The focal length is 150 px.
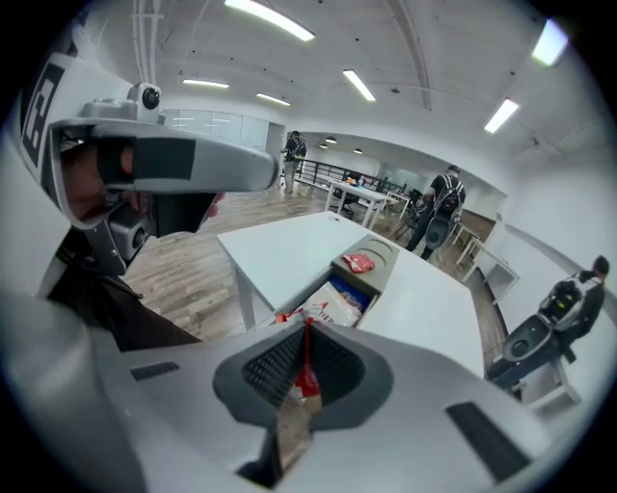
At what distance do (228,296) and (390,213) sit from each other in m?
4.972

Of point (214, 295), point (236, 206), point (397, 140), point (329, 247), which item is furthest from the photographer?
point (397, 140)

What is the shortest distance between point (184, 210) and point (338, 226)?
585mm

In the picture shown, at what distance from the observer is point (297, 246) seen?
0.428m

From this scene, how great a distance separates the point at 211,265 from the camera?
1.253 metres

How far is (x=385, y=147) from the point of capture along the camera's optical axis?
406.6 cm

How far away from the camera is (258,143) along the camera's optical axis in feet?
15.111

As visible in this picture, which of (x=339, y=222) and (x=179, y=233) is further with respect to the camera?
(x=179, y=233)

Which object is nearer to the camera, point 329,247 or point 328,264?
point 328,264

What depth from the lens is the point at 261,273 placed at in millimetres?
308

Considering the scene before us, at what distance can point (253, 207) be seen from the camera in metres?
2.589

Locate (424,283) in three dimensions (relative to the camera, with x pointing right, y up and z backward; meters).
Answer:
(0.380, -0.112, -0.405)

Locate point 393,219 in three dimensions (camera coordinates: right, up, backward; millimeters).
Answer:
(2458, 913, -3896)

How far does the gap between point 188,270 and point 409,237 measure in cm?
393.3

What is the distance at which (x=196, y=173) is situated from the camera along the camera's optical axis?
0.056 m

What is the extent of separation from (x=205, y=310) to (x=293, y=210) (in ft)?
7.739

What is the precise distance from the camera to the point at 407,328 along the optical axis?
0.256 m
